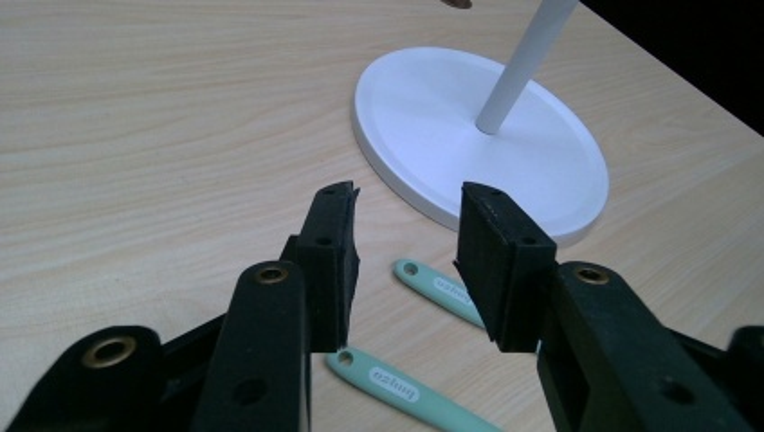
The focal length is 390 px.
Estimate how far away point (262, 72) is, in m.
0.293
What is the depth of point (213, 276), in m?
0.191
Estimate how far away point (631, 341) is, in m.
0.058
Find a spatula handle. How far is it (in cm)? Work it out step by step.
Location: (442, 290)
Edge pixels: (435, 303), (450, 278)
Size in the image = √((450 - 435)² + (303 - 278)²) = 29 px
Actual size ≈ 1.6 cm
Depth = focal length · actual size / size in the image = 390 · 1.6 / 29 = 21.5 cm
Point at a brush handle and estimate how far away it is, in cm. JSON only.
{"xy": [397, 387], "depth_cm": 17.5}
